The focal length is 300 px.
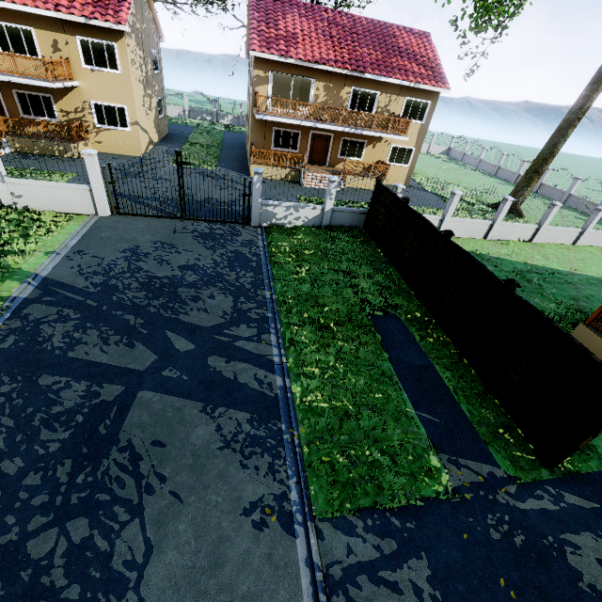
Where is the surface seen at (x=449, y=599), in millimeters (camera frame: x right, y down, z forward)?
(2173, 4380, 4414)

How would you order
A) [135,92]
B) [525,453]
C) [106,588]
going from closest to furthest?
[106,588] → [525,453] → [135,92]

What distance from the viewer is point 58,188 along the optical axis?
1191 centimetres

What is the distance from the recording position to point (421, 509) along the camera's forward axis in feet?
17.5

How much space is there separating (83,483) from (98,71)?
22269 millimetres

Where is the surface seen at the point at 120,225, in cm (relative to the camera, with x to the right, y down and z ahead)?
(-733, -308, 1225)

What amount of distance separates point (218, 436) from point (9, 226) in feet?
37.4

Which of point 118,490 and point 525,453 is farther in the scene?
point 525,453

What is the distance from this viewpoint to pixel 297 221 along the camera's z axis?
1452cm

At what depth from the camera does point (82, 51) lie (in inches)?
668

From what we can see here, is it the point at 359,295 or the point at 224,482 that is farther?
the point at 359,295

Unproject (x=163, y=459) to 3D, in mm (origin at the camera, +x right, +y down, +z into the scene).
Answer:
(-2491, 2865, 5441)

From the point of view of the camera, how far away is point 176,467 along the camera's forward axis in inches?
211

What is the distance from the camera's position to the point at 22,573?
4.05 metres

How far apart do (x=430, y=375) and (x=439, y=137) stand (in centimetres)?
7222

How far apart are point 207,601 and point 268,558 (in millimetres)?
931

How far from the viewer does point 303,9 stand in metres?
20.3

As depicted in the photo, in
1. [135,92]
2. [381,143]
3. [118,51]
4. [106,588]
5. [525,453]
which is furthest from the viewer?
[381,143]

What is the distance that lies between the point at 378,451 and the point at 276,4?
26.8m

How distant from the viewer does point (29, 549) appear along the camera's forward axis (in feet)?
13.9

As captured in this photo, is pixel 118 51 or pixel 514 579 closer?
pixel 514 579

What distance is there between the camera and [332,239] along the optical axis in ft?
45.2

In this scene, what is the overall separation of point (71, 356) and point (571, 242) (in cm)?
2488
